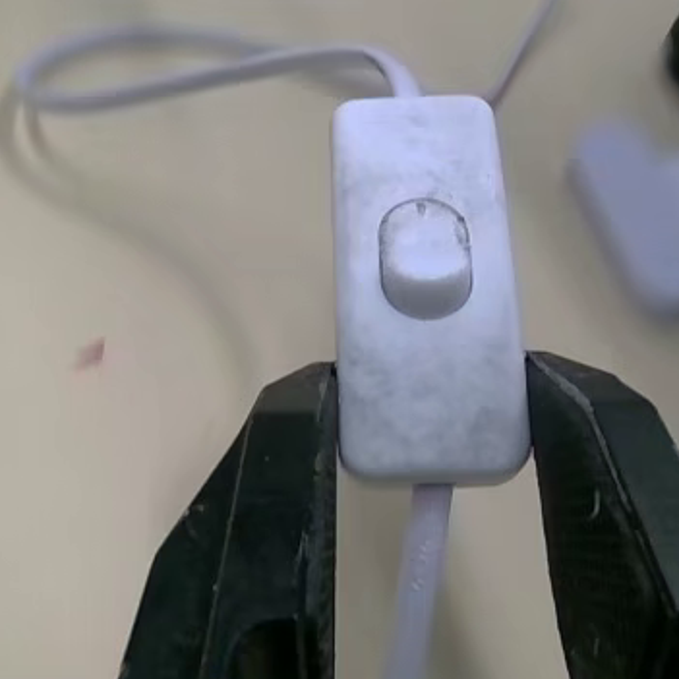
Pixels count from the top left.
What's the switch's width?

1.1 centimetres

The switch — real length?

1.6 centimetres

How far off is the switch from whoever took this picture?

9.3 centimetres

